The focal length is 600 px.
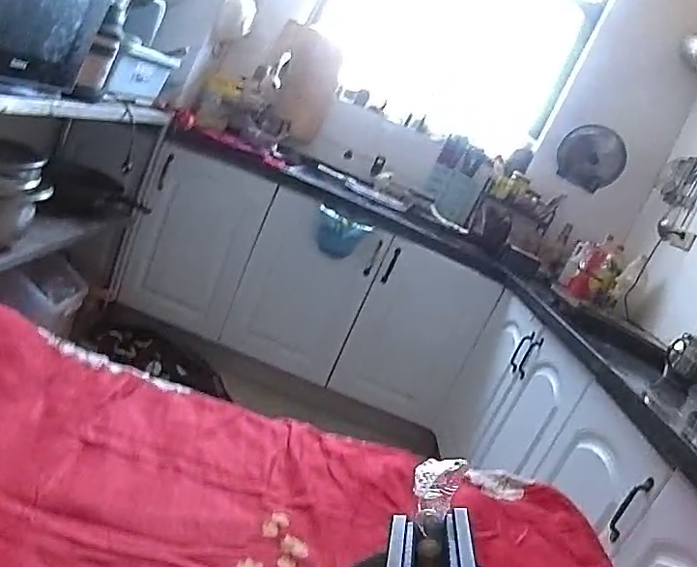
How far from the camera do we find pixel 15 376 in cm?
51.9

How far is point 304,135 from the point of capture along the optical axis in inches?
93.92

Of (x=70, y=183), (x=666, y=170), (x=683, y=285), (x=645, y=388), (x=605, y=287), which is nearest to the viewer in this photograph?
(x=645, y=388)

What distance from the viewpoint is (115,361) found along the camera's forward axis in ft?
5.89

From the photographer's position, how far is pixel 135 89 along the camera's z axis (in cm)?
163.6

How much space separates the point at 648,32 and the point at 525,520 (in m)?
2.45

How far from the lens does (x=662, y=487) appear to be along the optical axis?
2.586 ft

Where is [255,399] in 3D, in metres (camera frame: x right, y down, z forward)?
(-0.317, 0.382, 1.980)

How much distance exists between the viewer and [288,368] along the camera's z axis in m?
2.08

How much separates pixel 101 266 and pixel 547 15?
2.09m

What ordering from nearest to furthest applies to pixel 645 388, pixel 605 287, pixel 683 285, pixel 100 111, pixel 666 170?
pixel 645 388
pixel 100 111
pixel 683 285
pixel 605 287
pixel 666 170

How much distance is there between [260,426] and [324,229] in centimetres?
129.0

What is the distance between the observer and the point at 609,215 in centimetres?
239.4

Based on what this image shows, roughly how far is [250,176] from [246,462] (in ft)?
4.80

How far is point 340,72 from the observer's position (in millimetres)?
2403

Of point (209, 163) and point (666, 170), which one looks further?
point (666, 170)

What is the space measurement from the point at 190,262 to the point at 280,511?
5.182 feet

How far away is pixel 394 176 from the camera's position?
8.002ft

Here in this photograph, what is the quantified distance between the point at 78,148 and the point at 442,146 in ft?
4.64

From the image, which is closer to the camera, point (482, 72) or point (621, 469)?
point (621, 469)

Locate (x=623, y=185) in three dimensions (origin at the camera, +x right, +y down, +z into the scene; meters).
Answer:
(1.163, -0.464, 2.377)

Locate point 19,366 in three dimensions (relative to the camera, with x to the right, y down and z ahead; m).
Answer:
(-0.334, 0.068, 0.535)
